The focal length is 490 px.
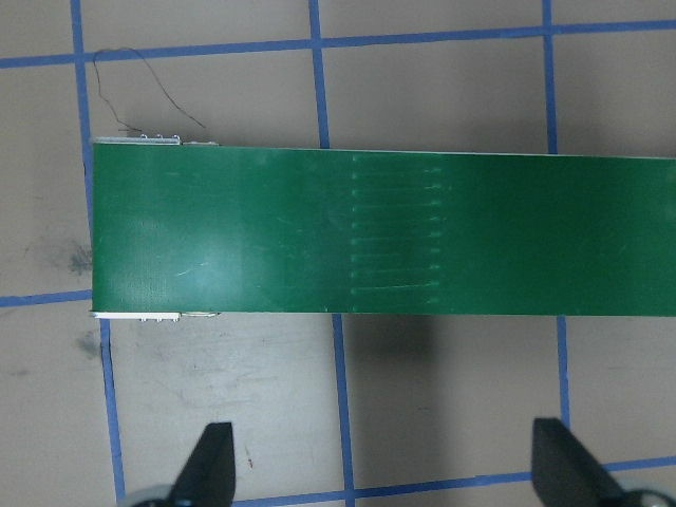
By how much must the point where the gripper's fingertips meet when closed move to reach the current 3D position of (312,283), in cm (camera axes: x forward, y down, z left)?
(28.9, -3.0, 4.0)

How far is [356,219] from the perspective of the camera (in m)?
0.45

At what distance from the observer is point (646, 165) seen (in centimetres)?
46.1

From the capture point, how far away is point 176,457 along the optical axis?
51.9 cm

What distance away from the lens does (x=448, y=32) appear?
0.52m

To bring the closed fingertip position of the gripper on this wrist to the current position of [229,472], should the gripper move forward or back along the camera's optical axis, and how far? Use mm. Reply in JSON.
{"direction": "back", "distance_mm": 20}

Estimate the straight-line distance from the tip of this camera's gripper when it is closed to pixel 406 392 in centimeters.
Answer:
38.3

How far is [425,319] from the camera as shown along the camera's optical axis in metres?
0.53

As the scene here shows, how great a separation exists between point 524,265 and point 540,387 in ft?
0.53

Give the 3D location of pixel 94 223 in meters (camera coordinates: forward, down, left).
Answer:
(0.439, -0.026, 0.223)

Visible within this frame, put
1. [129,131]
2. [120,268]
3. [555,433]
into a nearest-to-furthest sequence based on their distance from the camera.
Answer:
[555,433] → [120,268] → [129,131]

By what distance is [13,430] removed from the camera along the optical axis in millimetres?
510

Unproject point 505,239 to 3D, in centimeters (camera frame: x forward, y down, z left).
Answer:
(45.8, -1.3, -15.2)

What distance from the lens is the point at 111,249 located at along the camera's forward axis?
0.44 meters

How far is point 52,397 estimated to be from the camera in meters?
0.51

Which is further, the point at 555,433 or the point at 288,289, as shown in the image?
the point at 288,289

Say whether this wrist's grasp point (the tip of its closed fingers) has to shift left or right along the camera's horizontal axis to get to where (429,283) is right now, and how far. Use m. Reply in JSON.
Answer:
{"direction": "right", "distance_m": 0.069}

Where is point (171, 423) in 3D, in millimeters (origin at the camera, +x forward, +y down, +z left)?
(518, 181, 181)

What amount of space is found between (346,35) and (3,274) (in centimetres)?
43.5

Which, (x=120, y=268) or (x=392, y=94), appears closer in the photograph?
(x=120, y=268)

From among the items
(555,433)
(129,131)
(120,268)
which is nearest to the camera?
(555,433)

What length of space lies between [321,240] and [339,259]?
0.02 m

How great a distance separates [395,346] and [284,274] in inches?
6.20

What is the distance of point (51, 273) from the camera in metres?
0.51

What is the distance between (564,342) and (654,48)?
13.17 inches

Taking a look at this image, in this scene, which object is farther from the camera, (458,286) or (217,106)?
(217,106)

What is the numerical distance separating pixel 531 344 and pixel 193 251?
36.7 centimetres
